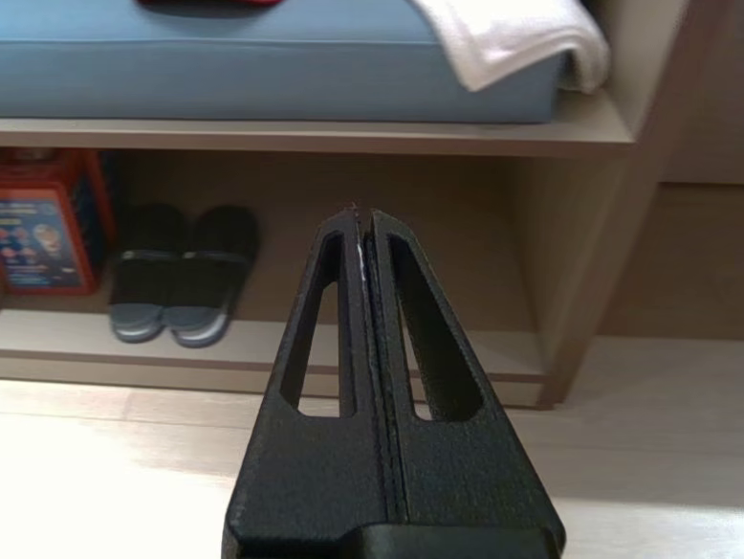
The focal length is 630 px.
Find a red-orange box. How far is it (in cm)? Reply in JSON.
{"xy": [32, 194], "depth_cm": 82.5}
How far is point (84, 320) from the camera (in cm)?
90.3
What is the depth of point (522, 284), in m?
0.93
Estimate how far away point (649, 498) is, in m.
0.77
